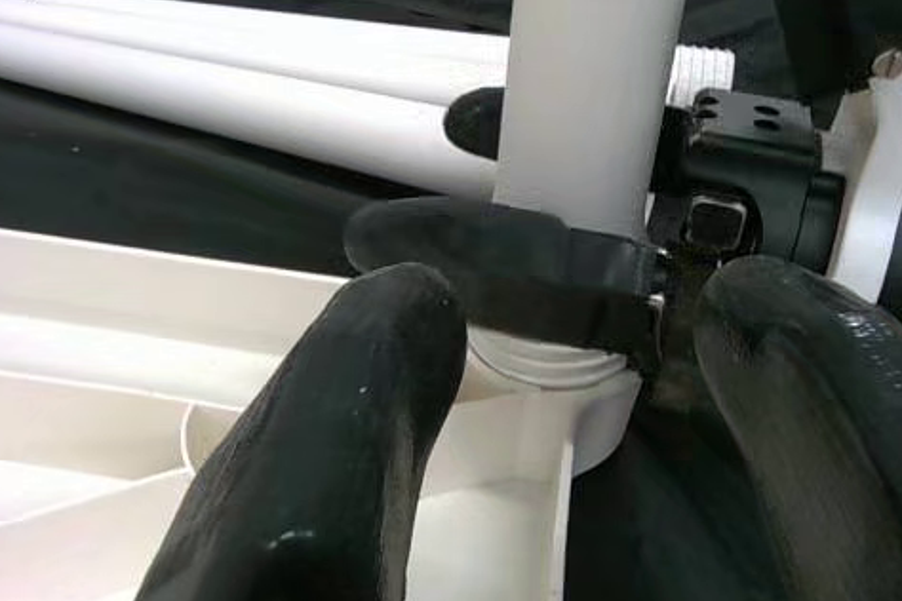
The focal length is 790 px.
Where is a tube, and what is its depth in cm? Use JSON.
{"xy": [360, 132], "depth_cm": 30.7}
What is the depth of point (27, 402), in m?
0.199
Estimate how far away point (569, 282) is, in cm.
14.8
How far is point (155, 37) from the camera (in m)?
0.349
